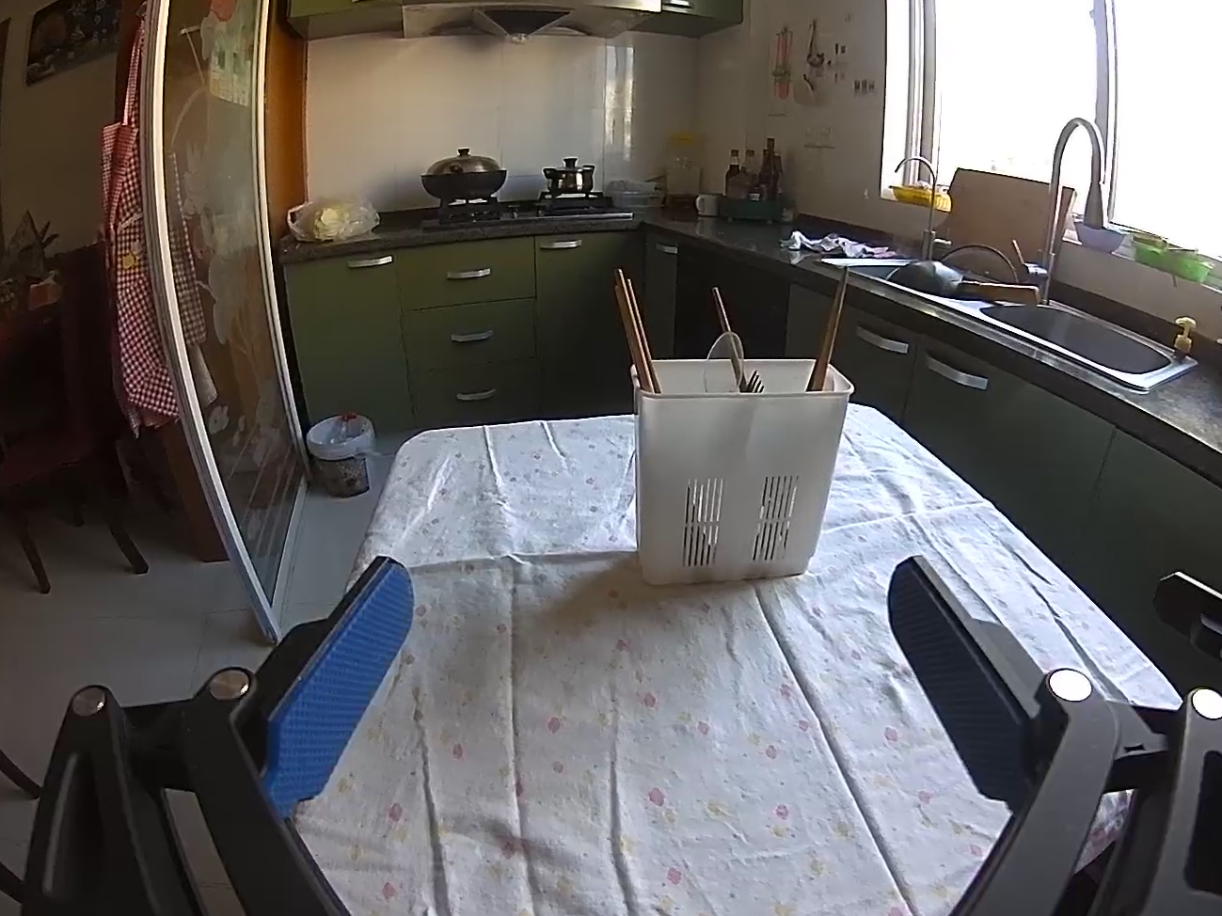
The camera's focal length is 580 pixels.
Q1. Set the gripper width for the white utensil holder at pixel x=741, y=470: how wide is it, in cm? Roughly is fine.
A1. Approx. 14 centimeters

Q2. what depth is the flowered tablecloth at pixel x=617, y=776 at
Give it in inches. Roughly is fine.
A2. Approx. 11 inches

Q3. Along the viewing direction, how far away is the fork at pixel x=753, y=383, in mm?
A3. Approx. 392 millimeters

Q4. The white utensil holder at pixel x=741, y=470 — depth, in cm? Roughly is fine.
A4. Approx. 38 centimeters

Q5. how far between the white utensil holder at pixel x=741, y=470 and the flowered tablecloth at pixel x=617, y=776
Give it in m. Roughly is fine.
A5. Approx. 0.21 meters

